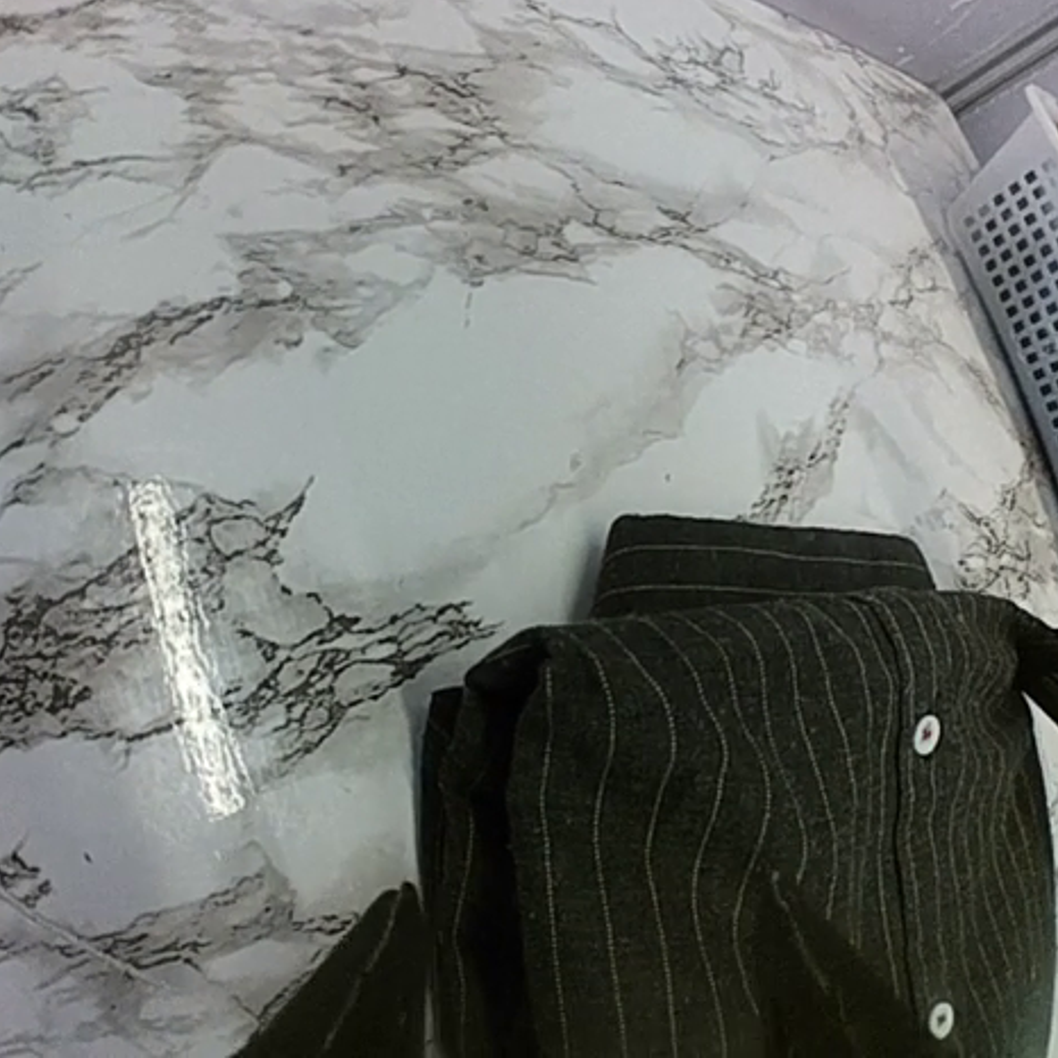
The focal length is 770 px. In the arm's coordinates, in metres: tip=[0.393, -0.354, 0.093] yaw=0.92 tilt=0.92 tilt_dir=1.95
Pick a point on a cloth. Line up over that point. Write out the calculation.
Cloth: at (698, 847)
Going straight down, the gripper lands at: (386, 861)
Gap right in the picture: about 0.059 m
Gap up in the picture: about 0.003 m
Picture right, in the arm's axes = (cos(yaw), sin(yaw)) = (cos(0.92), sin(0.92)) = (0.606, 0.796)
Picture up, in the arm's axes = (-sin(yaw), cos(yaw)) = (-0.796, 0.606)
Move = gap right * picture right + gap up * picture up = 0.059 * (0.606, 0.796) + 0.003 * (-0.796, 0.606) = (0.033, 0.049) m
New position = tip + move = (0.393, -0.354) + (0.033, 0.049) = (0.426, -0.305) m
Distance to move = sqrt(0.033^2 + 0.049^2) = 0.059 m
Already lined up (within 0.02 m)? 0.059 >= 0.02, so no
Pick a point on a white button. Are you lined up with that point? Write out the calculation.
White button: at (929, 729)
Going straight down, the gripper lands at: (386, 861)
Gap right in the picture: about 0.152 m
Gap up in the picture: about 0.029 m
Picture right, in the arm's axes = (cos(yaw), sin(yaw)) = (cos(0.92), sin(0.92)) = (0.606, 0.796)
Picture up, in the arm's axes = (-sin(yaw), cos(yaw)) = (-0.796, 0.606)
Move = gap right * picture right + gap up * picture up = 0.152 * (0.606, 0.796) + 0.029 * (-0.796, 0.606) = (0.069, 0.139) m
New position = tip + move = (0.393, -0.354) + (0.069, 0.139) = (0.462, -0.215) m
Distance to move = sqrt(0.069^2 + 0.139^2) = 0.155 m
Lined up (within 0.02 m)? 0.155 >= 0.02, so no
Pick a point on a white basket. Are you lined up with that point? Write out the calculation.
White basket: at (1036, 241)
Going straight down, the gripper lands at: (386, 861)
Gap right in the picture: about 0.329 m
Gap up in the picture: about 0.294 m
Picture right, in the arm's axes = (cos(yaw), sin(yaw)) = (cos(0.92), sin(0.92)) = (0.606, 0.796)
Picture up, in the arm's axes = (-sin(yaw), cos(yaw)) = (-0.796, 0.606)
Move = gap right * picture right + gap up * picture up = 0.329 * (0.606, 0.796) + 0.294 * (-0.796, 0.606) = (-0.035, 0.440) m
New position = tip + move = (0.393, -0.354) + (-0.035, 0.440) = (0.358, 0.086) m
Distance to move = sqrt((-0.035)^2 + 0.440^2) = 0.441 m
Lined up (within 0.02 m)? 0.441 >= 0.02, so no
